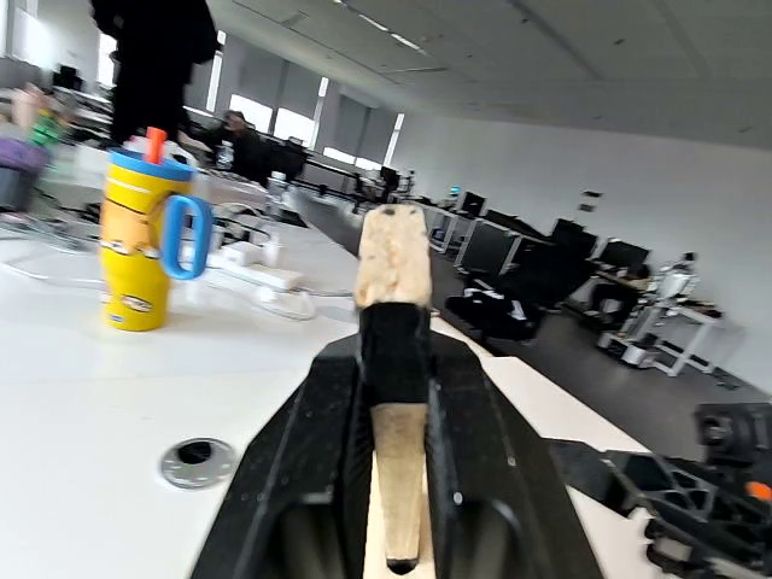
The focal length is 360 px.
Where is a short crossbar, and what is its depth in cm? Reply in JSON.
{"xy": [393, 259], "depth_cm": 7.1}
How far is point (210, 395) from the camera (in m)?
0.400
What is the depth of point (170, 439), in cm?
33.0
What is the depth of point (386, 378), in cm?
6.9
